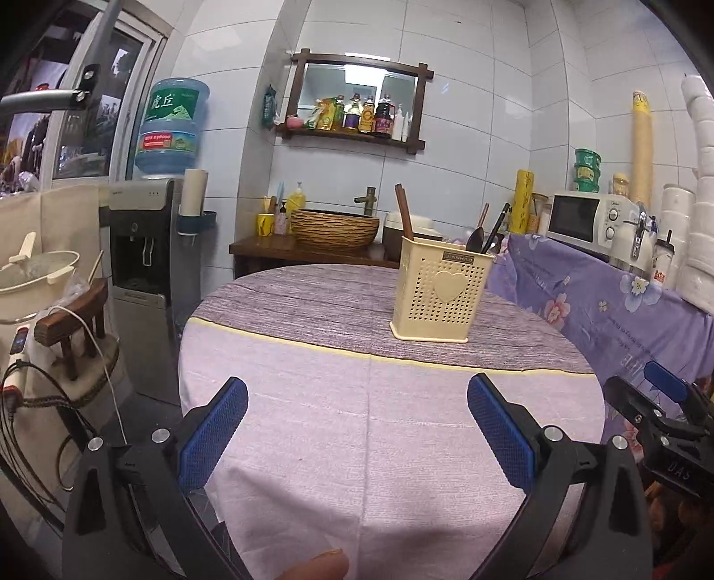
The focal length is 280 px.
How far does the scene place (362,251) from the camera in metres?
1.103

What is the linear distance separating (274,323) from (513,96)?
6.071 feet

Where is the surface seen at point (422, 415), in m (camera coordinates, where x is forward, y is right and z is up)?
(0.268, 0.069, -0.123)

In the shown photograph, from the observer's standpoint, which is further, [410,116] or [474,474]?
[410,116]

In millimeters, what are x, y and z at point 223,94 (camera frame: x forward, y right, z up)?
(803, -561, 858)

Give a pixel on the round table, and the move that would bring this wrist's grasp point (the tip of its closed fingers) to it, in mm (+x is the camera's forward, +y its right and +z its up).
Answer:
(366,401), offset (150, 9, -75)

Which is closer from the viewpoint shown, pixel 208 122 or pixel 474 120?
pixel 208 122

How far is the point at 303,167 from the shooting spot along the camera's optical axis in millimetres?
1306

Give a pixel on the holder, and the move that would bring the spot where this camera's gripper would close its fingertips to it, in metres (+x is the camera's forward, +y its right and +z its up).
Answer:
(438,293), offset (0.273, 0.123, 0.043)

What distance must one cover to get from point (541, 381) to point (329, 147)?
138.6 centimetres

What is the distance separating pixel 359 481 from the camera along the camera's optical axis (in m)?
0.182

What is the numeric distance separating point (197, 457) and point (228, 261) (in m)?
1.134

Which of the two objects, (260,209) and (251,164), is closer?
(251,164)

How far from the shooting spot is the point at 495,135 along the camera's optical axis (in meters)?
1.246

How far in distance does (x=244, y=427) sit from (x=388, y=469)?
5.25 inches

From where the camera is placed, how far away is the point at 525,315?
24.13 inches

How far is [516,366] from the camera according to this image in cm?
37.7

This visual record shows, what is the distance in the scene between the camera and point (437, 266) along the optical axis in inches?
15.22

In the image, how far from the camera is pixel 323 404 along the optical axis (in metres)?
0.266
